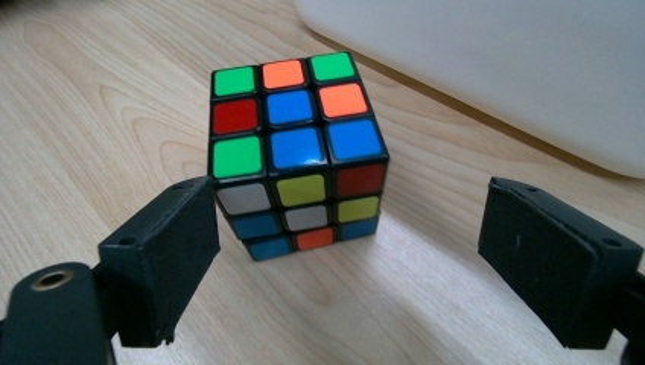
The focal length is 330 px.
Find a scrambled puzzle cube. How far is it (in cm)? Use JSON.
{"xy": [298, 157], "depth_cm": 10.1}
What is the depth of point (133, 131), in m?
0.191
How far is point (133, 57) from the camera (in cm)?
23.3
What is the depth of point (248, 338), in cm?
12.5
